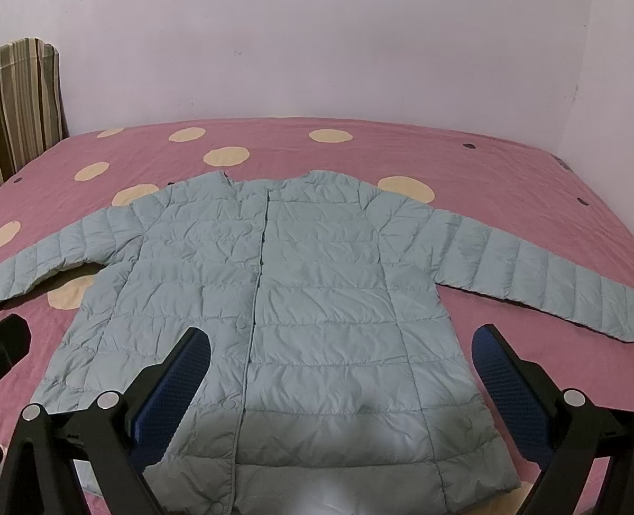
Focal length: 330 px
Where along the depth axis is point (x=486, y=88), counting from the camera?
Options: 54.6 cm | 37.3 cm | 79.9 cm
79.9 cm
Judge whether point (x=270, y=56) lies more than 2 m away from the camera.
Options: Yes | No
No
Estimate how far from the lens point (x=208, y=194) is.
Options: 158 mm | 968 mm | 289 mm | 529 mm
529 mm
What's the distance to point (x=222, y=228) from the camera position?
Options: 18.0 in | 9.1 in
18.0 in
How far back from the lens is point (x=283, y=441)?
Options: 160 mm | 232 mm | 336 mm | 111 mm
232 mm
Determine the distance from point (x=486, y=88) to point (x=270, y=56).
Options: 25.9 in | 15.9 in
25.9 in
